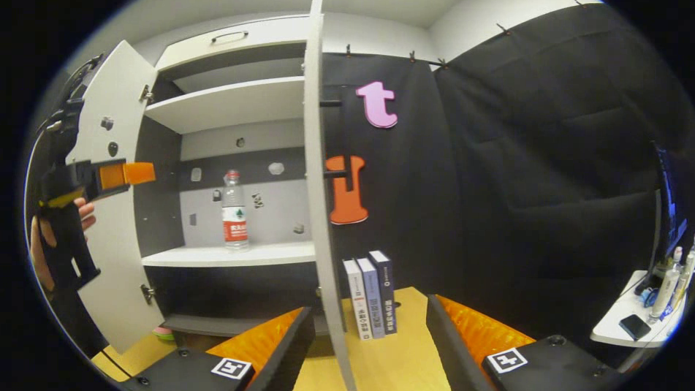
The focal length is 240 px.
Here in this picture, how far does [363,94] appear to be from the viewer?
100.1 cm

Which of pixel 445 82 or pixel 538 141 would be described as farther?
pixel 445 82

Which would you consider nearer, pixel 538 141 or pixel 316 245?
pixel 316 245

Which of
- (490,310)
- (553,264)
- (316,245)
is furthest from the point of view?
(490,310)

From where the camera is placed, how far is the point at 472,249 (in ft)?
3.211

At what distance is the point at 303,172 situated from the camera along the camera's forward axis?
29.55 inches

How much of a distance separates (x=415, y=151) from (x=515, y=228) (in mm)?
595

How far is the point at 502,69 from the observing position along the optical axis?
0.698 m

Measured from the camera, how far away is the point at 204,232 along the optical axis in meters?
0.684

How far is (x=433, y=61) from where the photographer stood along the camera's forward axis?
3.624ft

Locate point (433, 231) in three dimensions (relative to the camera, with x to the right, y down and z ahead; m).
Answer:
(0.398, 0.188, 1.017)

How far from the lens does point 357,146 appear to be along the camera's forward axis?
0.981m

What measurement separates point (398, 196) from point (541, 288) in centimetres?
79.0

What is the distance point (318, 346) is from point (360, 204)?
643 millimetres

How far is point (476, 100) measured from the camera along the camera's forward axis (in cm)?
89.2

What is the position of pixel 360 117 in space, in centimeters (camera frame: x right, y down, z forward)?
(5.5, -40.1, 99.3)

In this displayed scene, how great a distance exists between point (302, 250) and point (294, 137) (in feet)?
1.417

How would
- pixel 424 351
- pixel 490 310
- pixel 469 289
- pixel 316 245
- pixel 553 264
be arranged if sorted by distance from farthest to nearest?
1. pixel 469 289
2. pixel 490 310
3. pixel 553 264
4. pixel 424 351
5. pixel 316 245

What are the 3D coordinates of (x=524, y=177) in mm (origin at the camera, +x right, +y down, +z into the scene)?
(695, -93, 722)

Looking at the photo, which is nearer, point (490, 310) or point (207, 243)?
point (207, 243)

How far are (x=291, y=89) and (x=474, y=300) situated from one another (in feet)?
4.198

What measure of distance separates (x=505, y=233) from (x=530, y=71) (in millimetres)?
791

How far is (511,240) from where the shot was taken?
78.3cm
